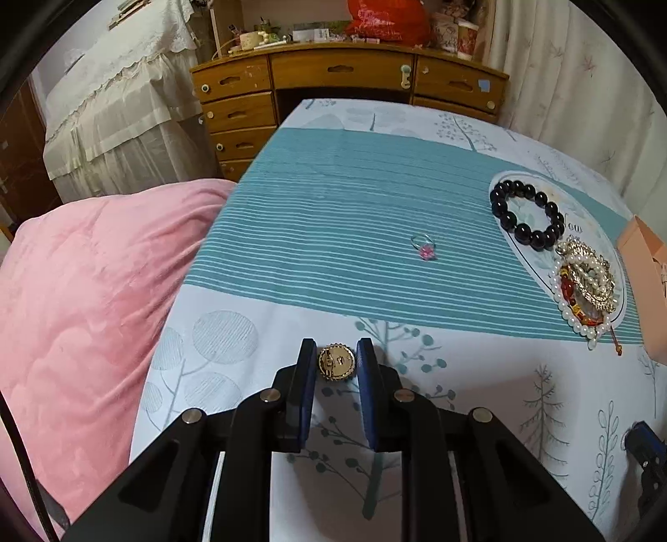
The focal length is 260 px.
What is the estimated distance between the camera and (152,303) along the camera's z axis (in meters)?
0.312

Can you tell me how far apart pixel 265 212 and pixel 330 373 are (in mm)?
133

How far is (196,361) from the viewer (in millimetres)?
128

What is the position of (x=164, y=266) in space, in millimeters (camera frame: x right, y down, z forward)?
(-263, -26, 340)

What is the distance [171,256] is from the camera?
351 mm

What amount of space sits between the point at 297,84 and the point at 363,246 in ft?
2.906

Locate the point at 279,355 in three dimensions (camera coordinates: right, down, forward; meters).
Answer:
(-0.028, 0.038, 0.131)

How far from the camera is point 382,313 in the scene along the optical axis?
141 mm

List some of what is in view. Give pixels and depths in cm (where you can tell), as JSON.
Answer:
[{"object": "pink quilt", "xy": [84, 300]}, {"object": "round gold brooch", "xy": [335, 362], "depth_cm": 12.4}, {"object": "pink stone", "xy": [425, 249], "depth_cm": 16.5}, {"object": "black bead bracelet", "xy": [526, 214]}]

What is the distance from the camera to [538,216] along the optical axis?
0.185 m

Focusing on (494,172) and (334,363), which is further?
(494,172)

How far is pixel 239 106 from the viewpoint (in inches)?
31.08

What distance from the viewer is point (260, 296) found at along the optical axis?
0.151 m

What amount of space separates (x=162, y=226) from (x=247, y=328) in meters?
0.365

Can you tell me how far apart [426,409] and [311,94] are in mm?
1012

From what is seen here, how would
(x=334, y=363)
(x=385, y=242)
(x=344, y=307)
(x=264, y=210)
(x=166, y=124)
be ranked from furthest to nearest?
(x=166, y=124)
(x=264, y=210)
(x=385, y=242)
(x=344, y=307)
(x=334, y=363)

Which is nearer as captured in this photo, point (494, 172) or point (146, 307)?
point (494, 172)

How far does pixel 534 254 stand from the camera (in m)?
0.160
